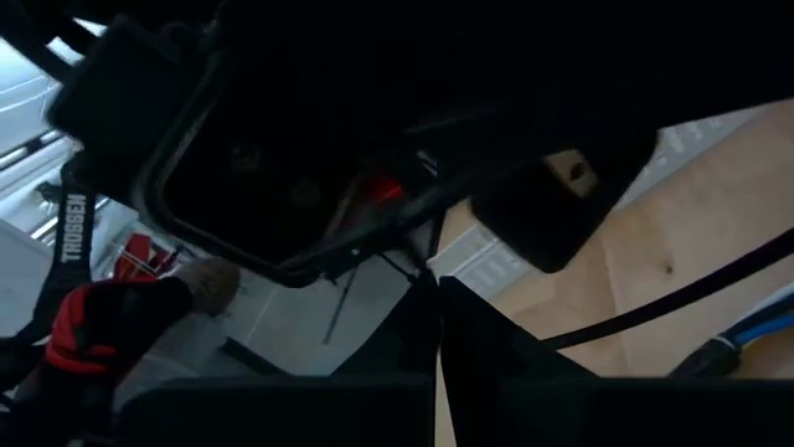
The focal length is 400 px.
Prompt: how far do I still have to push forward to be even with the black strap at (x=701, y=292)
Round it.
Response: 11 cm

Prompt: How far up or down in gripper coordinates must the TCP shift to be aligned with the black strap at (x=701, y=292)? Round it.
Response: down 7 cm

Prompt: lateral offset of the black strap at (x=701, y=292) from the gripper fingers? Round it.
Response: right 17 cm

